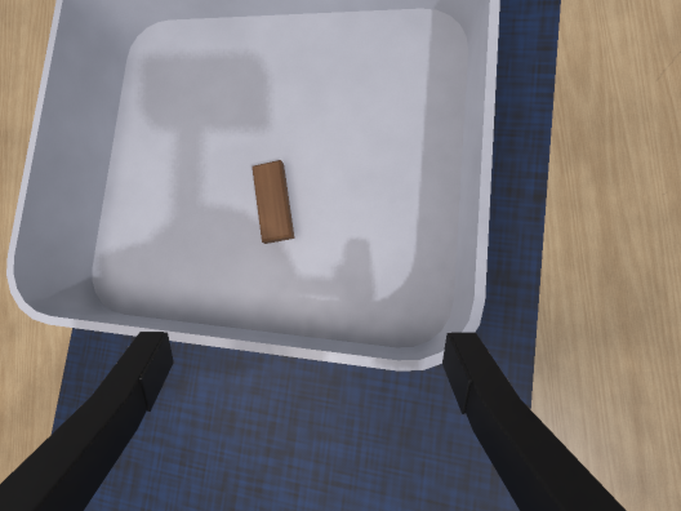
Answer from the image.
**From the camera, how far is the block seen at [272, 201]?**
Approx. 9.9 inches.

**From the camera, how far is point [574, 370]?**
Approx. 9.2 inches.

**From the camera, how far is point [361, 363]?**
Approx. 7.2 inches.

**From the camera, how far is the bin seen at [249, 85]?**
Approx. 10.8 inches.

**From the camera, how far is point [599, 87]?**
Approx. 9.8 inches.

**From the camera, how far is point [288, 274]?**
Approx. 10.0 inches.

